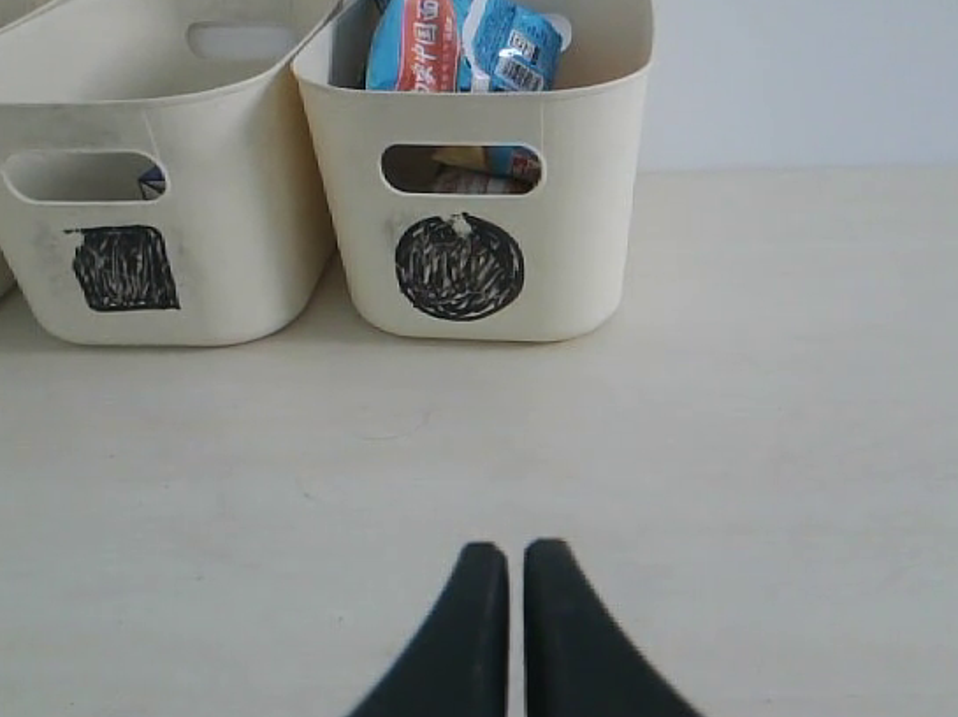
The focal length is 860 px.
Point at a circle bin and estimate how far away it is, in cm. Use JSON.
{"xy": [463, 267], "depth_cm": 44.4}
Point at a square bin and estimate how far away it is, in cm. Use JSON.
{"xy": [129, 267], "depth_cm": 44.4}
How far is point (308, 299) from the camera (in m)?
0.518
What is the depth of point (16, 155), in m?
0.399
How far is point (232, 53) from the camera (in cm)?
61.1
